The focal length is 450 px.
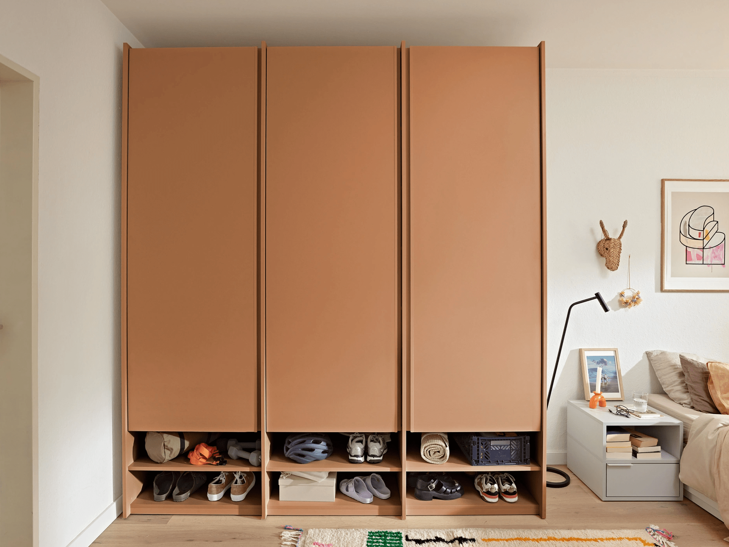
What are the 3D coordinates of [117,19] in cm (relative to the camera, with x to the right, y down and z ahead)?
(-132, -135, 237)

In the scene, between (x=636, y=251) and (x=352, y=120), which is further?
(x=636, y=251)

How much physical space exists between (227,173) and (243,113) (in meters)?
0.33

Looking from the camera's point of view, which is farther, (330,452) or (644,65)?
(644,65)

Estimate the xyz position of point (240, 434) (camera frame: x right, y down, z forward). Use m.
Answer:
(-0.75, 0.97, 2.69)

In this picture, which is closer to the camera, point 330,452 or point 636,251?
point 330,452

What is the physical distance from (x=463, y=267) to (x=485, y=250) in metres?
0.15

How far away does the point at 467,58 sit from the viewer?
2.39 meters

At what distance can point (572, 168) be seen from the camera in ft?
9.98

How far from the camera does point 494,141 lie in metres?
2.39

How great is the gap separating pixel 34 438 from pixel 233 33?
2218mm

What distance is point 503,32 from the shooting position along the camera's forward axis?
8.40 ft

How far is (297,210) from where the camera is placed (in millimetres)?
2364

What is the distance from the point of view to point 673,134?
3054 mm

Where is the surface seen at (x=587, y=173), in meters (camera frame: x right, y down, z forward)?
(1.50, -0.67, 3.04)

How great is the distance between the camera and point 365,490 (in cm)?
247

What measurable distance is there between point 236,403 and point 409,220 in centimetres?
133

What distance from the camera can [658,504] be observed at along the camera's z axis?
2.55 metres

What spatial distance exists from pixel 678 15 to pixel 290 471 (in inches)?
125

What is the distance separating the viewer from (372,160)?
2.38 meters

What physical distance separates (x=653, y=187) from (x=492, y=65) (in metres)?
1.53
